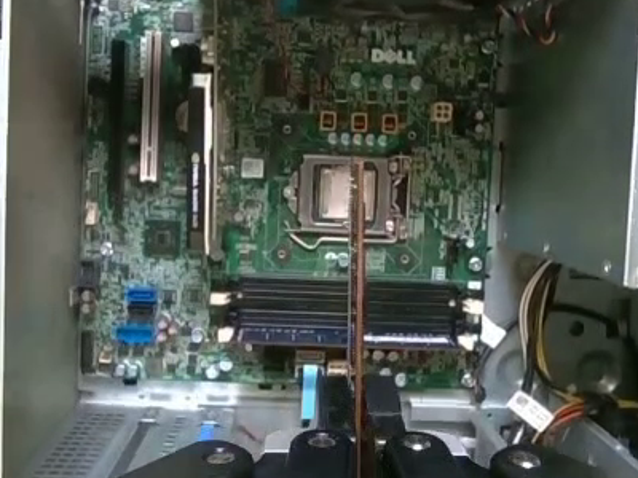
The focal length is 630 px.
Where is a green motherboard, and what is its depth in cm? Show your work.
Pixel: (315, 94)
Endpoints: (86, 173), (489, 192)
Size in pixels = √((489 − 86)² + (192 − 173)²) = 403 px
Physical size ≈ 24.3 cm
Depth = focal length × physical size / size in pixels = 630 × 24.3 / 403 = 38.0 cm
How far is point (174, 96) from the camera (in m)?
0.369
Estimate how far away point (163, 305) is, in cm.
38.2
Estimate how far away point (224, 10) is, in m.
0.371
